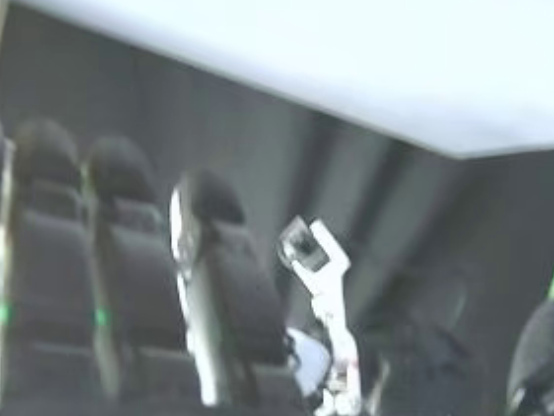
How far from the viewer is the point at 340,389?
1.484 feet

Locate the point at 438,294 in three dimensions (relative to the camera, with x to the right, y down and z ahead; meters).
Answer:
(0.208, 0.111, 0.841)

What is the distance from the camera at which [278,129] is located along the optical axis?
2.650ft

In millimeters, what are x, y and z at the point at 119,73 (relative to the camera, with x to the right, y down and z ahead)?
(-177, -147, 781)

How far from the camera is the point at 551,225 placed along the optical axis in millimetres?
864

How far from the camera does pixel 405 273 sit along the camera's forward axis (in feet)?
2.737

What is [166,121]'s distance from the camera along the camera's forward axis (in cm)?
78.8

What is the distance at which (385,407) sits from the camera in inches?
18.60

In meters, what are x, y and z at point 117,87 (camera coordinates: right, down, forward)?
(-0.180, -0.132, 0.780)

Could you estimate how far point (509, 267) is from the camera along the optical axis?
0.856 m

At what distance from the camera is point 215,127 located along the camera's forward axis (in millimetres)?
797

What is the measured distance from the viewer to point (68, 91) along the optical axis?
77.3 cm
